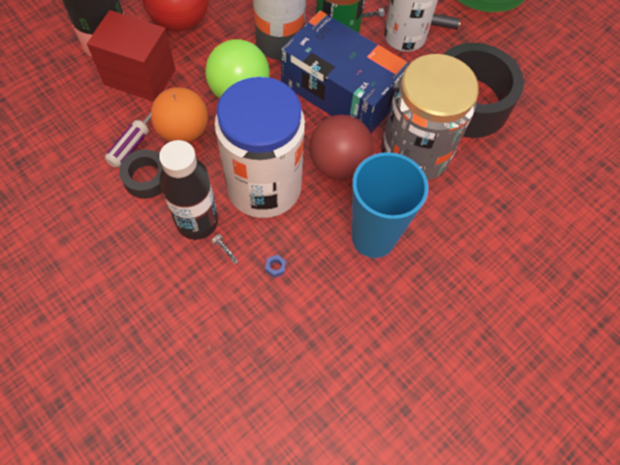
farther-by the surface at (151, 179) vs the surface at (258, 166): 9.3 cm
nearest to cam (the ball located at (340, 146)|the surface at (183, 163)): the surface at (183, 163)
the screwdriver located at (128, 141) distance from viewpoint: 64.8 cm
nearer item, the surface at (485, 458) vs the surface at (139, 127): the surface at (485, 458)
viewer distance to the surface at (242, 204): 61.6 cm
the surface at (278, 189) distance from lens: 58.3 cm
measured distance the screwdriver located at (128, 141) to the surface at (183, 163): 16.6 cm
